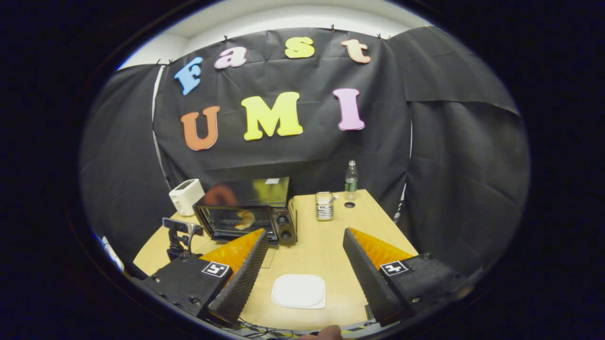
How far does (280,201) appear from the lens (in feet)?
1.45

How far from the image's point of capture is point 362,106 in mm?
817

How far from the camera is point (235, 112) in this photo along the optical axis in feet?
2.62

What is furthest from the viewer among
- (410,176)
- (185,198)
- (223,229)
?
(410,176)

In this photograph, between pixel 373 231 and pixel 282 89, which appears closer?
pixel 373 231

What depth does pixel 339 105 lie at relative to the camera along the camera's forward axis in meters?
0.83

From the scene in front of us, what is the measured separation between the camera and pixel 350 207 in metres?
0.70

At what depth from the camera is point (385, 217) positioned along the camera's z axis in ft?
1.89

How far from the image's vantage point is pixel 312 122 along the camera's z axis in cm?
85.5

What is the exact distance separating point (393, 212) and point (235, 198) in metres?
1.21

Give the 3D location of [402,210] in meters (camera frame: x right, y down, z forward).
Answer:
(0.827, 0.356, 1.039)

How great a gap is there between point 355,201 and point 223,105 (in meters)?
1.02

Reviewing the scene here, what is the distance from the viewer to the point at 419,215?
0.82 m

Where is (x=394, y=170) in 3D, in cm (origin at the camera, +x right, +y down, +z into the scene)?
(65.3, -2.3, 95.4)

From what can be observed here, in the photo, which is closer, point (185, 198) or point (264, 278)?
point (264, 278)

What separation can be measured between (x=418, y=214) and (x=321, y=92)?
1.17 meters

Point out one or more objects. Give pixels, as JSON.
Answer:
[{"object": "white plate", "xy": [298, 291]}]

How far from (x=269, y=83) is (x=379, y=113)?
0.75 meters
